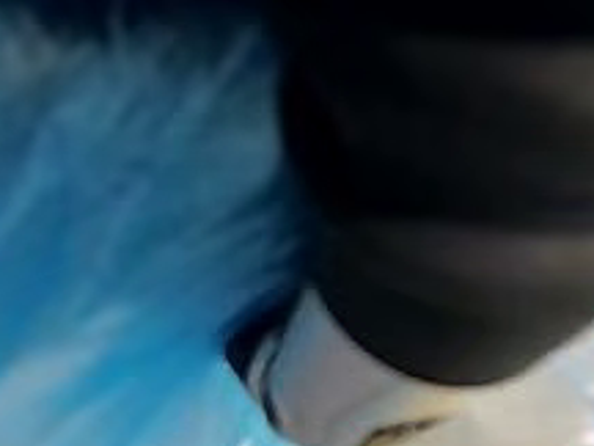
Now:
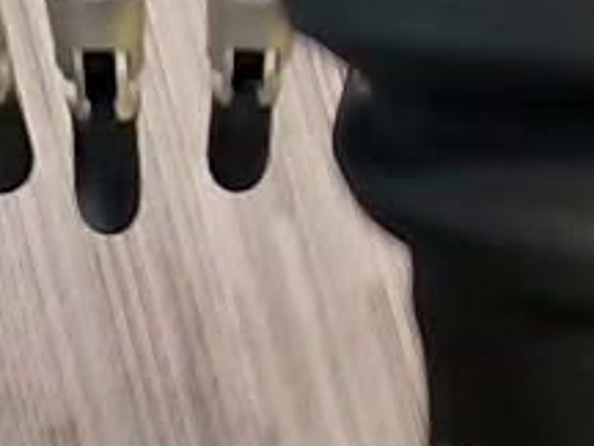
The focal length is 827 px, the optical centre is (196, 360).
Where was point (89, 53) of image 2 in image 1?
moved
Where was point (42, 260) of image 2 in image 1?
out of view
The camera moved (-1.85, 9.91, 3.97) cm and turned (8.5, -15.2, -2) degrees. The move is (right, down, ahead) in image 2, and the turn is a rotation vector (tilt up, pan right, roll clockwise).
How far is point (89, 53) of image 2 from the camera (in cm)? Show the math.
Same point in image 1: it moved, so can't triangulate
Estimated depth ≈ 15.7 cm
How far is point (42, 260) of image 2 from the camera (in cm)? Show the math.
Same point in image 1: out of view, so can't triangulate
Estimated depth ≈ 58.6 cm
